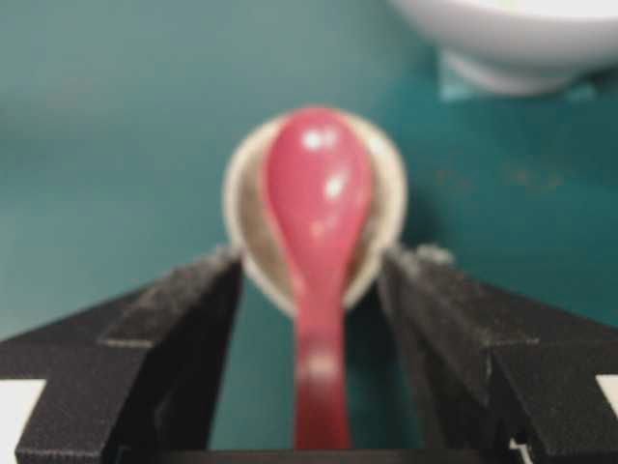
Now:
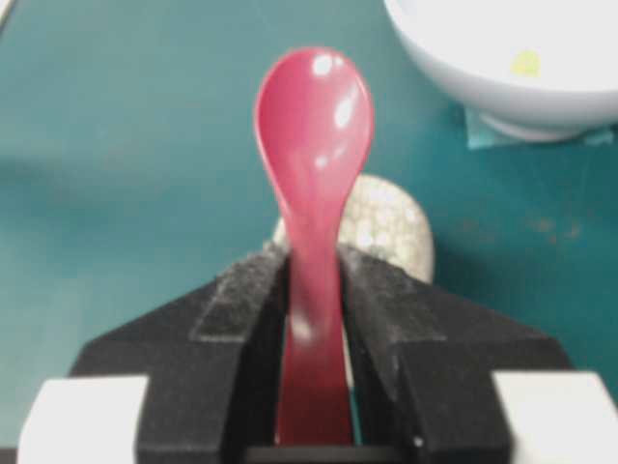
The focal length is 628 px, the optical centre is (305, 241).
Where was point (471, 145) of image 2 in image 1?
[444, 98]
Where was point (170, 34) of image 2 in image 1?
out of view
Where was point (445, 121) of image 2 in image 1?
[418, 72]
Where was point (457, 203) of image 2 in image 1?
[429, 153]
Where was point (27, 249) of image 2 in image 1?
out of view
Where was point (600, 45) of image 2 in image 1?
[581, 1]
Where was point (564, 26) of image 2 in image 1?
out of view
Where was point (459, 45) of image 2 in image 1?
out of view
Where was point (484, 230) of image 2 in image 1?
[457, 181]
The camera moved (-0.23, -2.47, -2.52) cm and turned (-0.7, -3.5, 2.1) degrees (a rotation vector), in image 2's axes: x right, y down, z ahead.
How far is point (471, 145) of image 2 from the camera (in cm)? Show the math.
Match in image 1: (444, 98)
Lens distortion: small
With the camera's turn undone = (444, 98) rotated by (0.7, 3.5, -2.1) degrees = (480, 82)
Disparity in y = 82 - 145 = -63 px
Pixels from centre = 82 - 241 = -159 px
Depth = (focal length * move down - pixels from centre * move ahead) / disparity = (628 * (-2.47) - (-159) * (-2.52)) / (-63) = (-1551.16 - 400.68) / (-63) = -1951.84 / (-63) = 31.0 cm
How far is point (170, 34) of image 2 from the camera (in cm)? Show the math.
Match in image 1: out of view, so can't triangulate
Depth ≈ 40.3 cm
